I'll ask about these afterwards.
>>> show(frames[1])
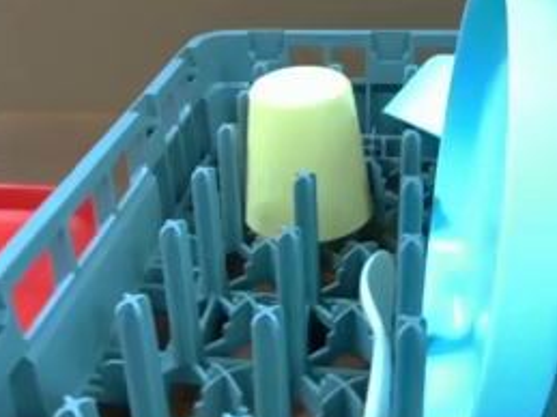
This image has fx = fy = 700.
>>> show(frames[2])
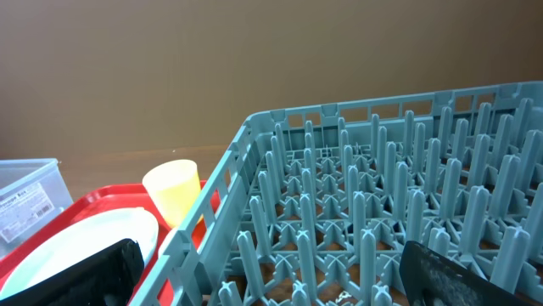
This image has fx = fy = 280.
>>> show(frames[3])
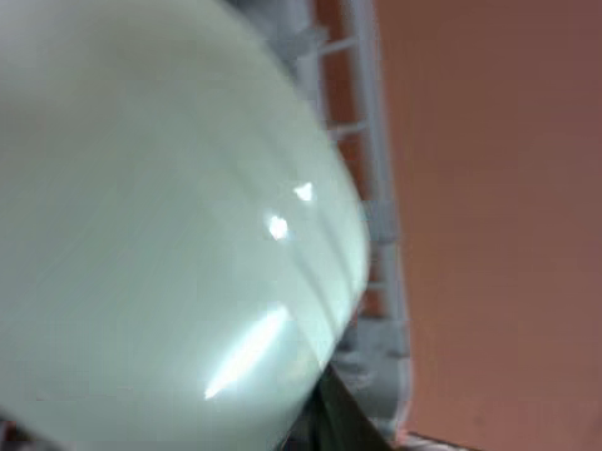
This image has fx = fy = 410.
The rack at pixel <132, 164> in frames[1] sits 387 millimeters from the camera.
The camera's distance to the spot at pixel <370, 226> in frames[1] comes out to 425 millimeters.
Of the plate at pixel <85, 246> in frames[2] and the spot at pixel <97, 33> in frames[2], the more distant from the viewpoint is the spot at pixel <97, 33> in frames[2].
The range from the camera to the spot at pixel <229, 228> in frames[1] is 432 millimeters.
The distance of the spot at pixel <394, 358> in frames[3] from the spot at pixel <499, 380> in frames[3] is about 285 millimeters.
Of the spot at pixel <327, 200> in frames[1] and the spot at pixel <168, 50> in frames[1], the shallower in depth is the spot at pixel <327, 200> in frames[1].
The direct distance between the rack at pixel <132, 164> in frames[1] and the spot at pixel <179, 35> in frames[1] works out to 271 millimeters.
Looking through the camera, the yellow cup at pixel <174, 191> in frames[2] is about 358 millimeters away.
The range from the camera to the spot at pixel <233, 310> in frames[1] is 379 millimeters.
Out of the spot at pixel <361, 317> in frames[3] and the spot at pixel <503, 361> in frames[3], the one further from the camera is the spot at pixel <503, 361> in frames[3].
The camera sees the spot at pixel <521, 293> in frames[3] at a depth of 477 millimeters.
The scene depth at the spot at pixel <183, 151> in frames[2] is 691 millimeters.
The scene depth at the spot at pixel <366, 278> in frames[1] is 340 millimeters.
